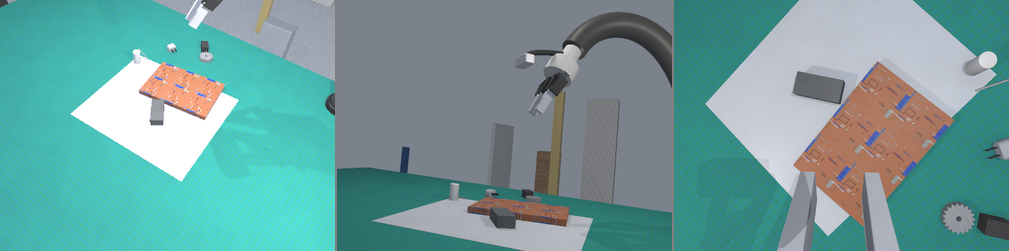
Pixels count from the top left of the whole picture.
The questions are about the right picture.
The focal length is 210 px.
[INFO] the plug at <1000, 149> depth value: 31.6cm
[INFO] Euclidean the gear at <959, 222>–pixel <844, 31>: 37.1cm
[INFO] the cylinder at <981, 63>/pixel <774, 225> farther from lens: Pixel <774, 225>
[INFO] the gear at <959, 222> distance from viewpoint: 32.8cm
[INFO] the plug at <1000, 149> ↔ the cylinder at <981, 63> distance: 13.4cm
